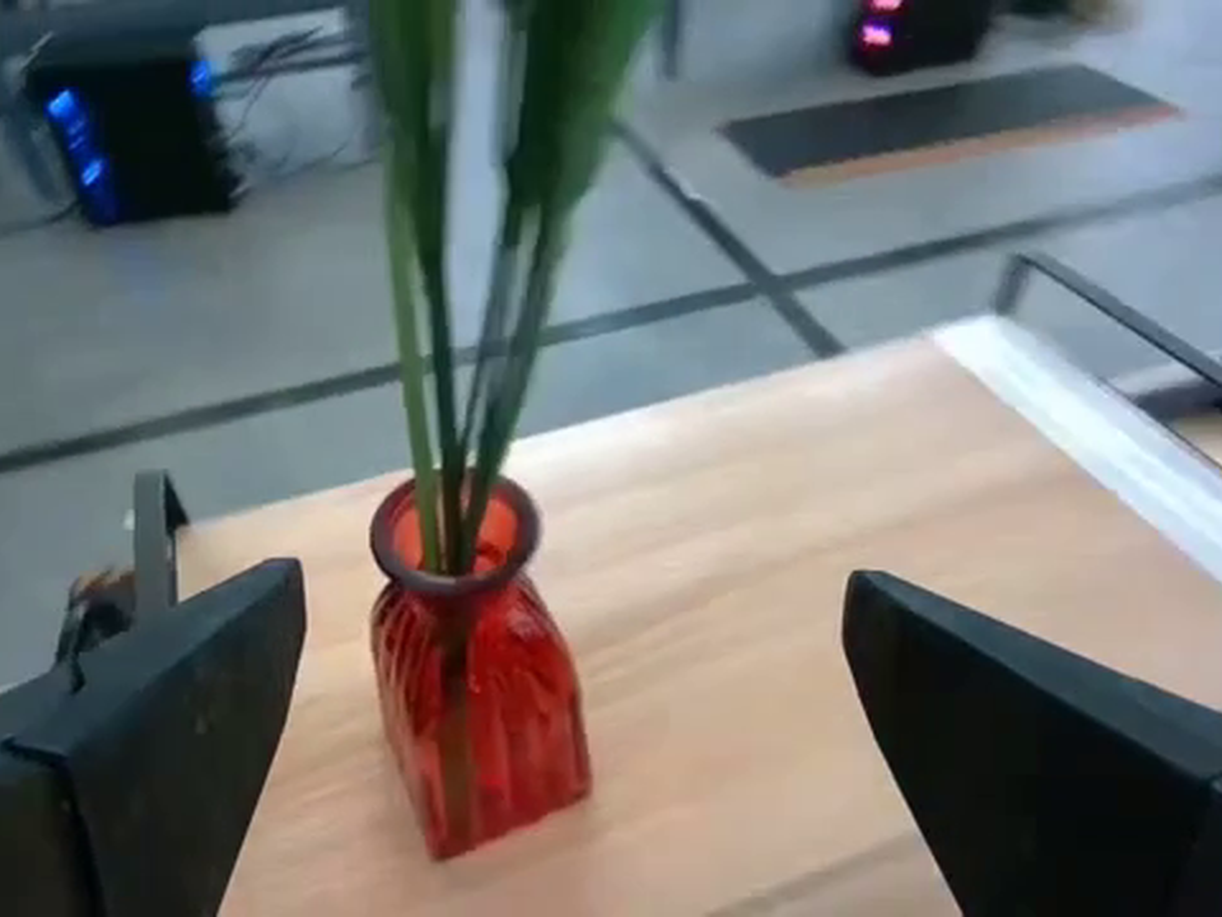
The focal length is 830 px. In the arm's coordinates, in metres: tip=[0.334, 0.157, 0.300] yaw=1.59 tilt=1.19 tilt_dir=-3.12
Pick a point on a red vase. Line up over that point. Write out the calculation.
Red vase: at (474, 666)
Where the gripper would land: below the image
Error right in the image ≈ -0.019 m
Error up in the image ≈ 0.045 m
Image right, in the arm's axes = (cos(yaw), sin(yaw)) = (cos(1.59), sin(1.59)) = (-0.019, 1.000)
Image up, in the arm's axes = (-sin(yaw), cos(yaw)) = (-1.000, -0.019)
Move = error right * image right + error up * image up = -0.019 * (-0.019, 1.000) + 0.045 * (-1.000, -0.019) = (-0.045, -0.020) m
Target = tip + move = (0.334, 0.157) + (-0.045, -0.020) = (0.289, 0.137) m
Distance to move = sqrt((-0.045)^2 + (-0.020)^2) = 0.049 m
Lined up before moving (within 0.02 m)? 0.049 >= 0.02, so no
